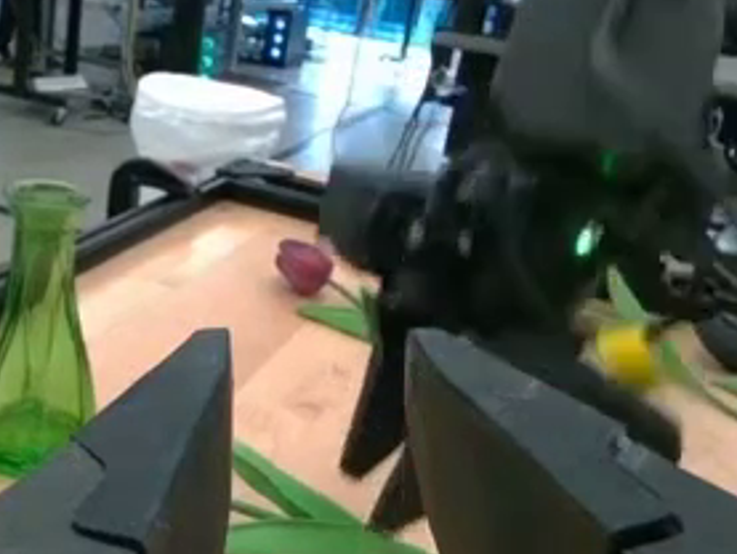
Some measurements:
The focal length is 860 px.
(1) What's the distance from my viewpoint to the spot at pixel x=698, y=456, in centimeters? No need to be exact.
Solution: It's 53 centimeters away.
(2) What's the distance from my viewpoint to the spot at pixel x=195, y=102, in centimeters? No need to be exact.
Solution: It's 262 centimeters away.
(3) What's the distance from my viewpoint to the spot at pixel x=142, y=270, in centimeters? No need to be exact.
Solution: It's 62 centimeters away.
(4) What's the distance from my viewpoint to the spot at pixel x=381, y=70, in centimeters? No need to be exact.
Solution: It's 481 centimeters away.
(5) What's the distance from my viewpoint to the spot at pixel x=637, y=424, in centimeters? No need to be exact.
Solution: It's 28 centimeters away.
